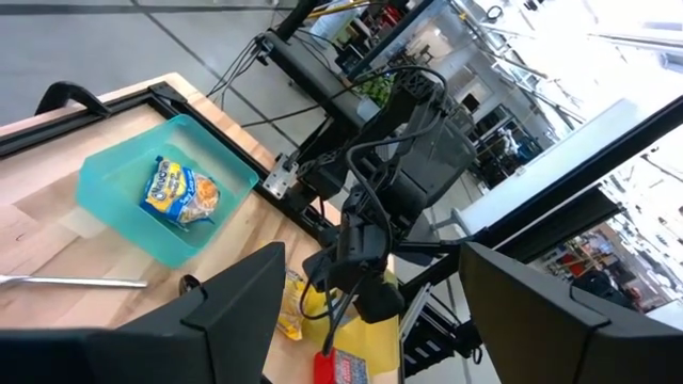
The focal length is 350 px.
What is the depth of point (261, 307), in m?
0.083
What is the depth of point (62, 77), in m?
1.687
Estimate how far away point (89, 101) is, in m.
0.540
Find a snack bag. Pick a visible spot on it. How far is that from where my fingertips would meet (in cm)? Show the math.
Where the fingertips would meet: pixel (376, 255), depth ≈ 11.0 cm
Snack bag: pixel (181, 192), depth ≈ 55.3 cm
Forward = object depth - fingertip depth = 55.3 - 11.0 = 44.3 cm
Right of the fingertips ≈ -27.1 cm
Down from the fingertips ≈ -2.4 cm
Straight-line distance = √(forward² + right² + down²) = √(44.3² + (-27.1)² + (-2.4)²) = 52.0 cm
